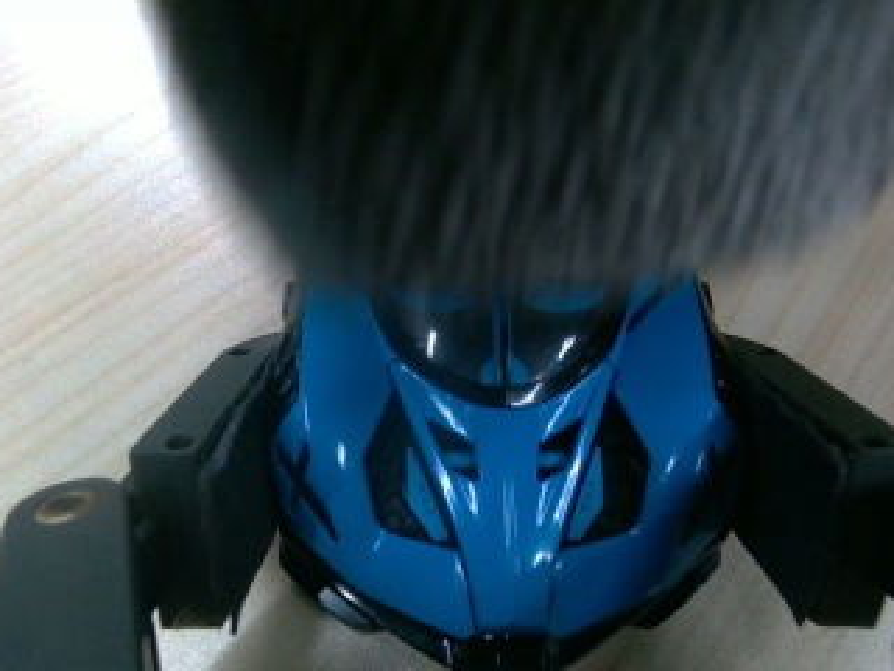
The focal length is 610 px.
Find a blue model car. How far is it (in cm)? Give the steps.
Location: (507, 445)
Edge pixels: (278, 481), (736, 470)
Apparent size = sqrt((736 - 278)^2 + (481 - 470)^2) = 458 px
Physical size: about 5.7 cm
Distance = focal length * physical size / apparent size = 610 * 5.7 / 458 = 7.6 cm
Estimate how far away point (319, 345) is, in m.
0.077
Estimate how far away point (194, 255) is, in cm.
12.8
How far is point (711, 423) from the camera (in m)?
0.073
